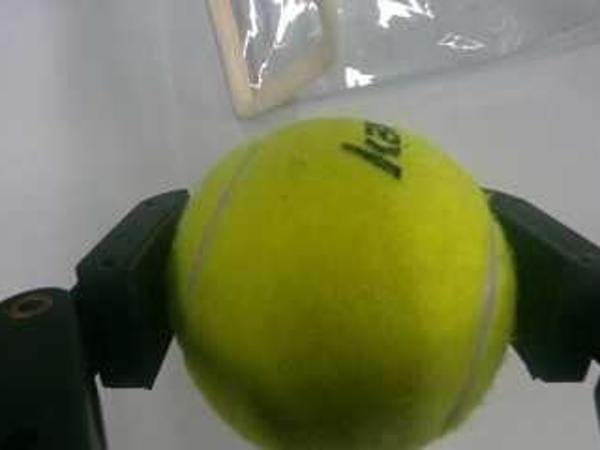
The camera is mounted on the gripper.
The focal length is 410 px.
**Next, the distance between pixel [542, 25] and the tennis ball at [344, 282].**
20.0cm

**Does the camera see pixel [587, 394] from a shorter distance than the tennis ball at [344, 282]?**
nope

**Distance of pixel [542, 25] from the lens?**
19.3cm

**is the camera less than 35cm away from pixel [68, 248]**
yep

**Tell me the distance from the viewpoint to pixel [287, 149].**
7.6cm

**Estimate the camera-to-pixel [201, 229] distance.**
7.3cm

